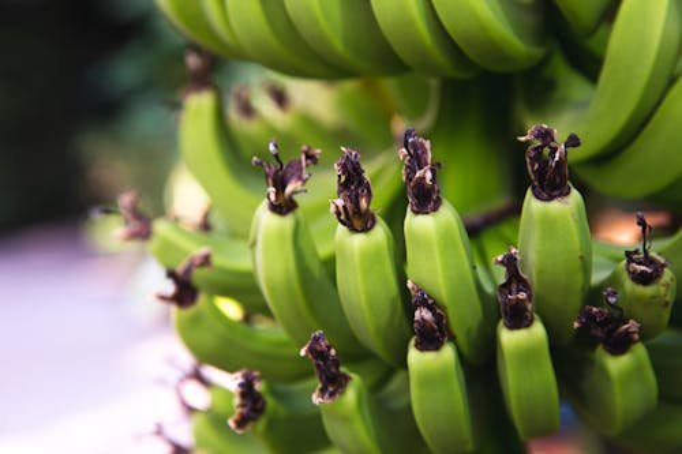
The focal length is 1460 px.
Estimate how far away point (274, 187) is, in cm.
73.4
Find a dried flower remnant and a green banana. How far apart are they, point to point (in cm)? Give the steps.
Dried flower remnant: at (352, 194), depth ≈ 71.3 cm
Green banana: at (443, 252), depth ≈ 71.9 cm
Gap across the image ≈ 5.3 cm
Depth gap = 71.9 - 71.3 = 0.6 cm
Total distance = sqrt(gap across the image^2 + depth gap^2) = sqrt(5.3^2 + 0.6^2) = 5.3 cm
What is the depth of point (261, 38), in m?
0.791
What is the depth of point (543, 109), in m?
0.836
